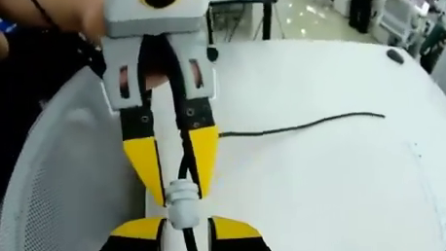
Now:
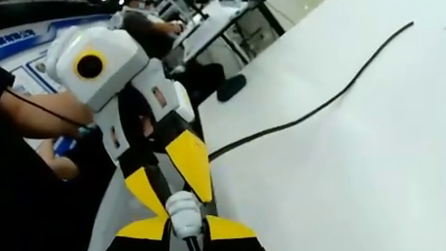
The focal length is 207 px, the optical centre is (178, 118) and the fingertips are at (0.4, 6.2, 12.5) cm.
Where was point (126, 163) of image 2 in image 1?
[128, 121]
